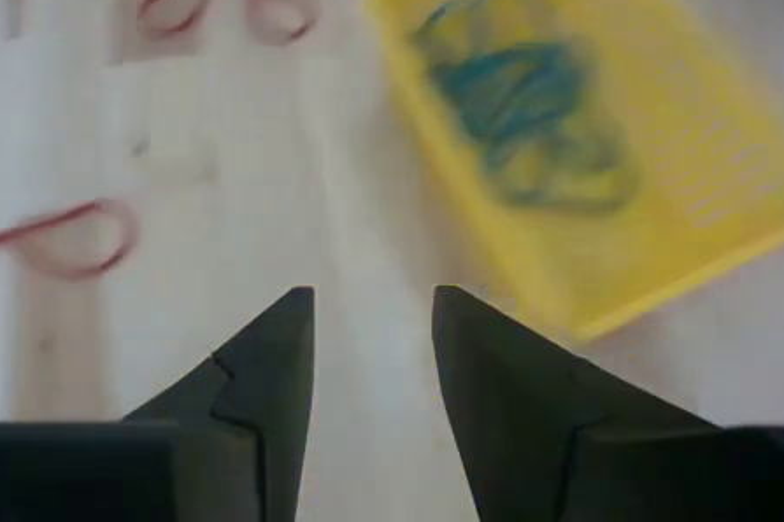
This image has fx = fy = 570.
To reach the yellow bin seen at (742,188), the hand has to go right.
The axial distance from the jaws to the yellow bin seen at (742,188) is 0.11 meters.
